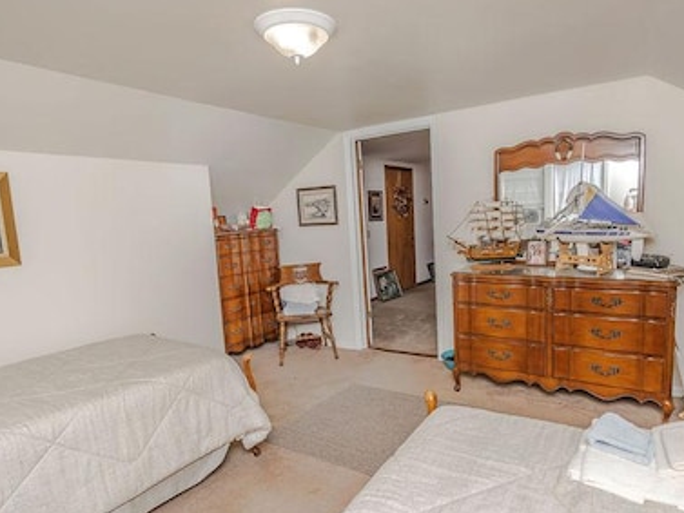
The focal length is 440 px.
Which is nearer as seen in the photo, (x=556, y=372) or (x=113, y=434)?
(x=113, y=434)

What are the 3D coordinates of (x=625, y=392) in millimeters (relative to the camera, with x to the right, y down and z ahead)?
(1801, 866, 2636)

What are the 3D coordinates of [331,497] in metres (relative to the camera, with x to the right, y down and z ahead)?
(-0.04, 1.19, 2.13)

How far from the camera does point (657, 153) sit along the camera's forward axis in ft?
9.43

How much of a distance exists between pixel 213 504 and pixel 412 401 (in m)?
1.52

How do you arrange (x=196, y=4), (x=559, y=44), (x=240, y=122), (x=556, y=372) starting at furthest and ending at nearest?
(x=240, y=122) → (x=556, y=372) → (x=559, y=44) → (x=196, y=4)

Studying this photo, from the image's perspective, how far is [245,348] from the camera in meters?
4.57

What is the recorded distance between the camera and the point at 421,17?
188 centimetres

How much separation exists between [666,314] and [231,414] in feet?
8.41

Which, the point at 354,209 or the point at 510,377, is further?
the point at 354,209

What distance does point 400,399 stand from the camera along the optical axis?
319 centimetres

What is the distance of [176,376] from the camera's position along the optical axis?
7.36 feet

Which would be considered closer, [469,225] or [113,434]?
[113,434]

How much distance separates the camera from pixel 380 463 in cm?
238

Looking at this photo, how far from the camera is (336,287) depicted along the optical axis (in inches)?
181

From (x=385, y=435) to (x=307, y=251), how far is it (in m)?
2.48

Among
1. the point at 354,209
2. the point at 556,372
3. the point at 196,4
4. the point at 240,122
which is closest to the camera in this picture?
the point at 196,4

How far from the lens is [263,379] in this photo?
377 centimetres

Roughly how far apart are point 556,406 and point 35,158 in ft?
12.2

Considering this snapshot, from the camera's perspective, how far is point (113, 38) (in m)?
2.05

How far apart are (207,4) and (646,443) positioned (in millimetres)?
2185

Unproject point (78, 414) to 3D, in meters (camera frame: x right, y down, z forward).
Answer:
(-1.10, 0.67, 1.91)

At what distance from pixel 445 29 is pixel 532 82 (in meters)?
1.21
